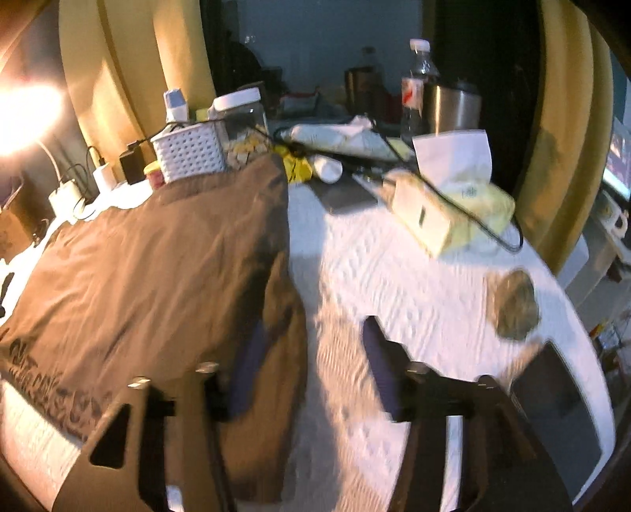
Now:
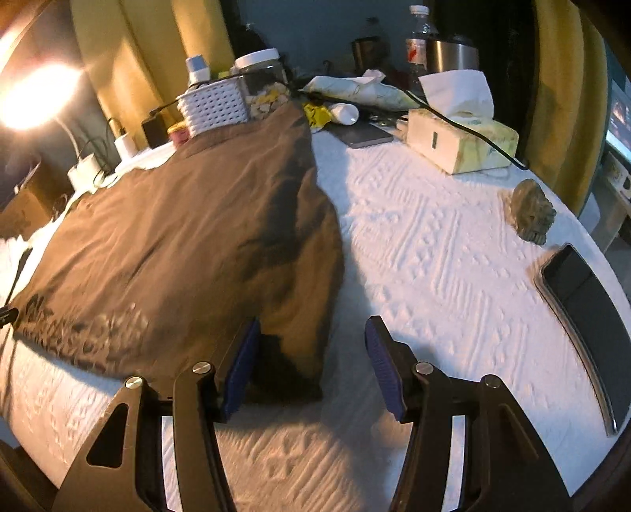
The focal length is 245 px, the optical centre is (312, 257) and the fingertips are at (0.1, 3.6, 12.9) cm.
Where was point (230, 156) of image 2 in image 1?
[203, 216]
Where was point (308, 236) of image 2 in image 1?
[272, 346]
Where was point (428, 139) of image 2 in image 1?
[416, 213]
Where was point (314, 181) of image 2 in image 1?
[284, 269]
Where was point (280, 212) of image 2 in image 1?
[247, 312]
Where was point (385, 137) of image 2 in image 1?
[368, 199]
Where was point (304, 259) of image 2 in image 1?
[267, 374]
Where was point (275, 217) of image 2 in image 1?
[241, 319]
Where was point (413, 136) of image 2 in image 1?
[399, 205]
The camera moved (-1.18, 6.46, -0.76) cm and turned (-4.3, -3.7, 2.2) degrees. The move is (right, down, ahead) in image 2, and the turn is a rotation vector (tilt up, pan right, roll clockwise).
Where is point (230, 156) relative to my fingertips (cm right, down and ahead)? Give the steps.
Match in image 1: (203, 216)
Lens distortion: too large to triangulate
Depth: about 26.4 cm
Right of the camera: about -9.8 cm
Down from the camera: about -12.1 cm
Offset = (right, down, depth) - fingertips = (-9.8, -12.1, 26.4) - (0.1, 3.6, 12.9) = (-9.9, -15.7, 13.5) cm
Between the fingers? no
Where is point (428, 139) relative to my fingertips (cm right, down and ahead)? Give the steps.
Match in image 1: (416, 213)
Lens distortion: too large to triangulate
Depth: about 22.4 cm
Right of the camera: about 12.8 cm
Down from the camera: about -13.0 cm
Offset = (right, down, depth) - fingertips = (12.8, -13.0, 22.4) - (0.1, 3.6, 12.9) = (12.7, -16.6, 9.5) cm
Between the fingers? no
